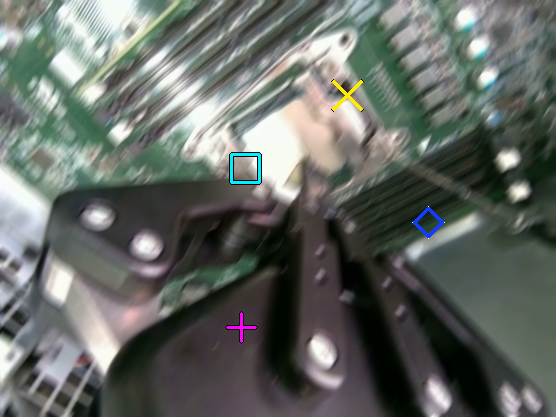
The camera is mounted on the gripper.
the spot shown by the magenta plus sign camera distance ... 7 cm
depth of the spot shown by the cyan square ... 18 cm
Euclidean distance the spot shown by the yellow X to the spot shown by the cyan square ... 6 cm
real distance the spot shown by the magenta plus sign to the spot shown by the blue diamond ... 16 cm
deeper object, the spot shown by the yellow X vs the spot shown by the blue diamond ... The spot shown by the blue diamond
